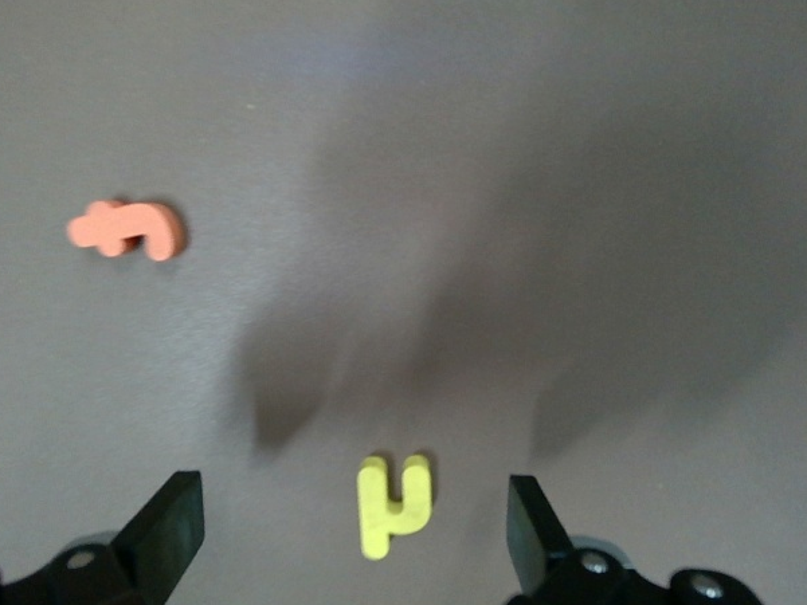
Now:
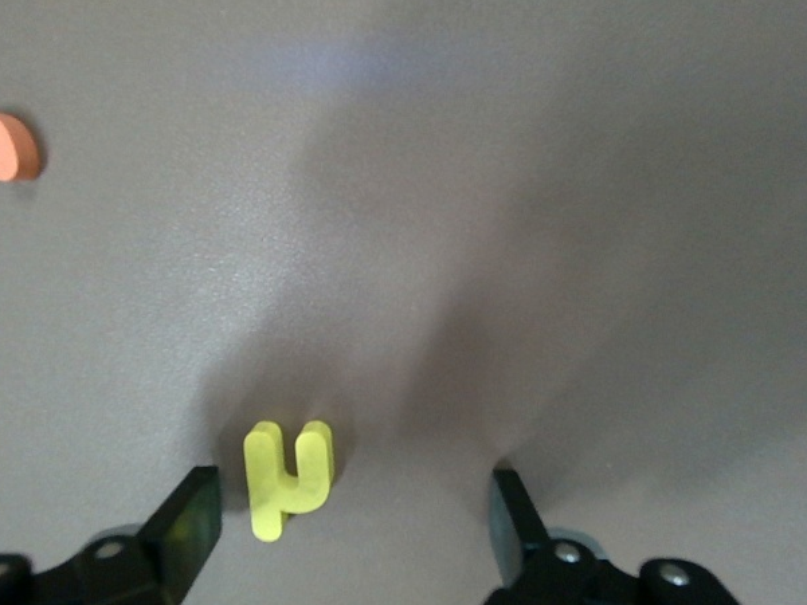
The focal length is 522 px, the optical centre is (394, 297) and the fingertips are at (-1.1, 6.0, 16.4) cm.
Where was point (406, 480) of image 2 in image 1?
[492, 502]
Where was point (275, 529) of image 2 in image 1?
[382, 548]
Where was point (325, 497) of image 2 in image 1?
[427, 519]
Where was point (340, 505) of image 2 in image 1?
[437, 525]
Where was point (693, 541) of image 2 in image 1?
[719, 550]
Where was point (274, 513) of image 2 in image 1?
[382, 535]
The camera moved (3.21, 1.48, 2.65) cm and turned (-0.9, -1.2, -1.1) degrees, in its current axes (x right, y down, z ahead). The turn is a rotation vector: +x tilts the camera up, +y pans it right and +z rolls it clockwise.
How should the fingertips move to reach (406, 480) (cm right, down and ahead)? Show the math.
In image 1: (492, 502)
Lens distortion: small
Without the rotation = (492, 502) rotated by (0.9, 1.2, 1.1) degrees = (499, 495)
Parallax in x = 499 − 406 = 93 px
Pixels from centre = 499 − 394 = 105 px
Depth = (focal length × move right − pixels from centre × move ahead) / parallax = (522 × 3.21 − 105 × 2.65) / 93 = (1675.62 − 278.25) / 93 = 1397.37 / 93 = 15.0 cm
Right of the camera = (x − centre x) × depth / focal length = (406 − 394) × 15.0 / 522 = 0.3 cm
Down from the camera = (y − centre y) × depth / focal length = (480 − 297) × 15.0 / 522 = 5.3 cm
Offset = (right, down, depth) − fingertips = (0.3, 5.3, 15.0) − (-1.1, 6.0, 16.4) = (1.4, -0.7, -1.4) cm
Is that point where the fingertips would close? yes
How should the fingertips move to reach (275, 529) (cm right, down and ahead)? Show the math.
In image 1: (382, 548)
Lens distortion: small
Without the rotation = (382, 548) rotated by (0.9, 1.2, 1.1) degrees = (388, 538)
Parallax in x = 388 − 275 = 113 px
Pixels from centre = 388 − 394 = -6 px
Depth = (focal length × move right − pixels from centre × move ahead) / parallax = (522 × 3.21 − (-6) × 2.65) / 113 = (1675.62 − (-15.9)) / 113 = 1691.52 / 113 = 15.0 cm
Right of the camera = (x − centre x) × depth / focal length = (275 − 394) × 15.0 / 522 = -3.4 cm
Down from the camera = (y − centre y) × depth / focal length = (529 − 297) × 15.0 / 522 = 6.7 cm
Offset = (right, down, depth) − fingertips = (-3.4, 6.7, 15.0) − (-1.1, 6.0, 16.4) = (-2.3, 0.7, -1.4) cm
Is that point where the fingertips would close? maybe
